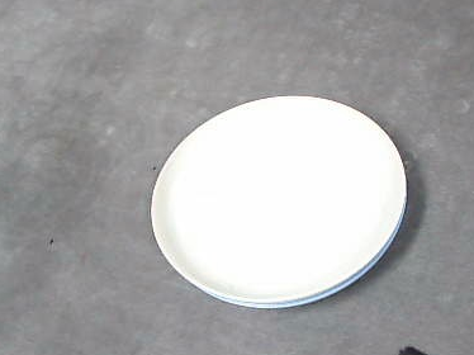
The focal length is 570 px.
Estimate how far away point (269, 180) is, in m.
0.50
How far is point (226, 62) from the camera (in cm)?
59.3
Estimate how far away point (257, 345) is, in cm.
43.3
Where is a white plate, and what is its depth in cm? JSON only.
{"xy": [279, 199], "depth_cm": 48.4}
